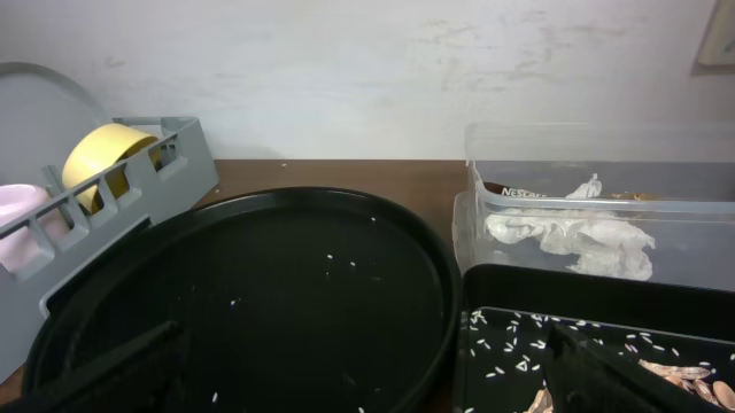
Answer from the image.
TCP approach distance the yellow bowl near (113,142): 13.3 inches
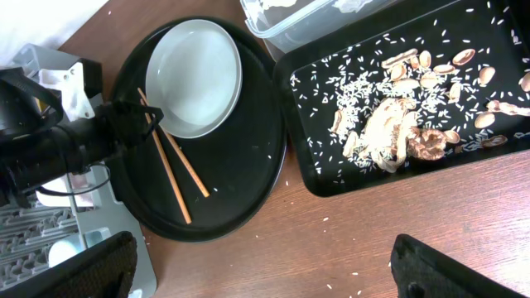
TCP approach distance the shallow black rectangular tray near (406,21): 11.2 inches
